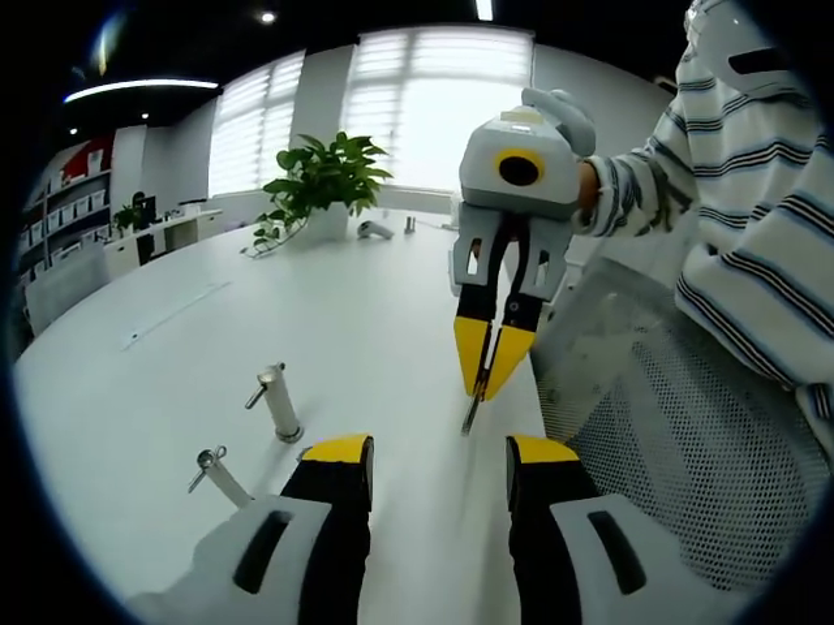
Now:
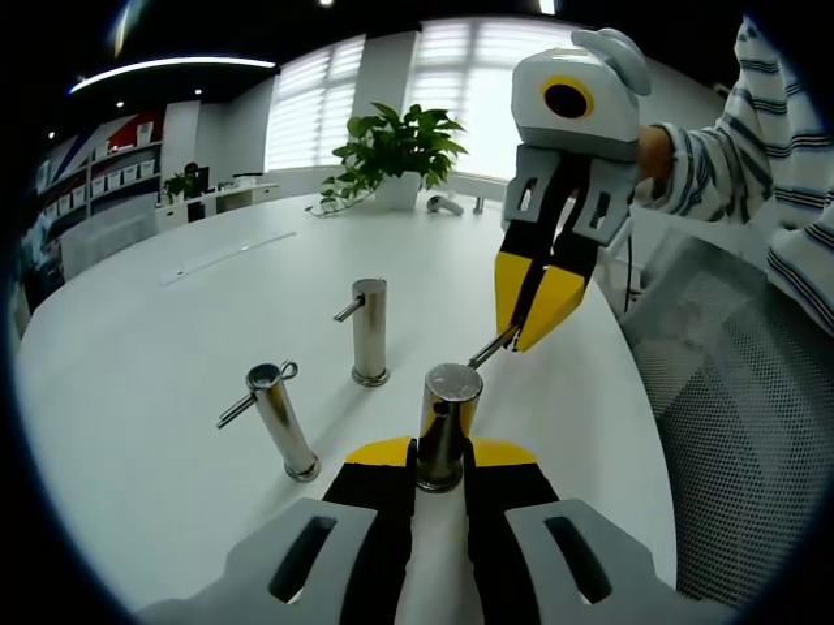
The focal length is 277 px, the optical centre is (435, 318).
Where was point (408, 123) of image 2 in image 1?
[334, 151]
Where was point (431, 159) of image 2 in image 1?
[358, 186]
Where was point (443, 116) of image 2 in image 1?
[367, 142]
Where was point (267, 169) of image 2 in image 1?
[211, 195]
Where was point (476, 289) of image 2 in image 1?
[387, 332]
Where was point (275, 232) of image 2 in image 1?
[213, 282]
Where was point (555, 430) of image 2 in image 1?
[440, 469]
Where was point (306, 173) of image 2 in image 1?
[248, 197]
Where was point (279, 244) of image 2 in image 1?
[217, 296]
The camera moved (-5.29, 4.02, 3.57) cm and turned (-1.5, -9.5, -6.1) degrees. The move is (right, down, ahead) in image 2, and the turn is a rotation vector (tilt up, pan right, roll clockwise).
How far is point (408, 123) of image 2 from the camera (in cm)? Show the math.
Match in image 1: (334, 151)
Lens distortion: too large to triangulate
Estimated depth: about 71.6 cm
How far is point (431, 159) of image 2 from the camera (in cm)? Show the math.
Match in image 1: (358, 186)
Lens distortion: too large to triangulate
Estimated depth: about 76.5 cm
